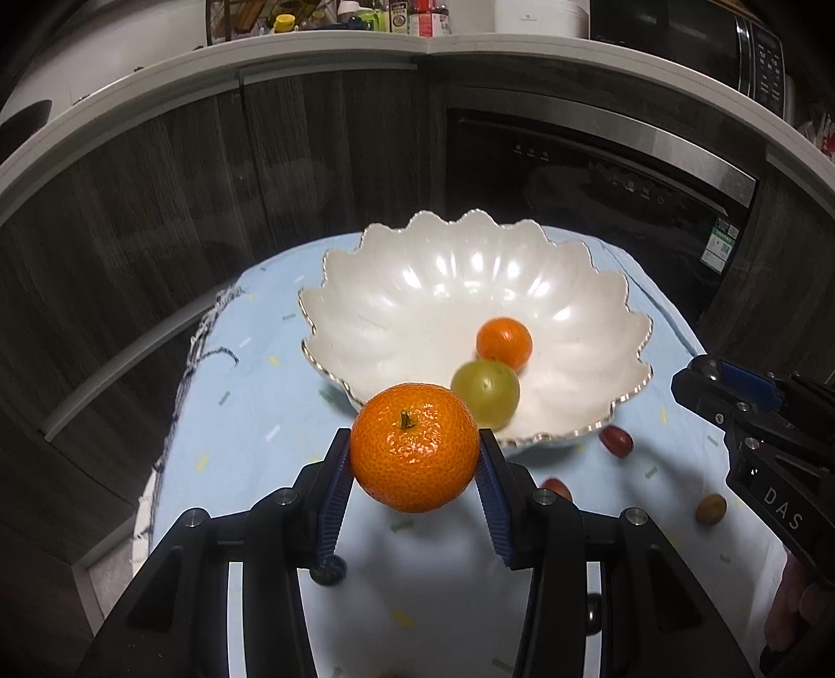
In distance from the camera, the green fruit at (485, 385) compared with the small orange at (416, 443) is farther.
The way the small orange at (416, 443) must go, vertically in the frame, to land at the light blue cloth at (427, 601) is down.
the small orange at (416, 443) is the destination; in depth from the camera, the light blue cloth at (427, 601) goes closer
Pushing the white scalloped bowl at (401, 307) to the small orange at (416, 443) moves it, in depth from the camera, closer
In this shot, the vertical image direction of the white scalloped bowl at (401, 307) with respect to the light blue cloth at (427, 601) is up.
Looking at the image, the light blue cloth at (427, 601) is positioned relative to the green fruit at (485, 385) in this vertical direction: down.
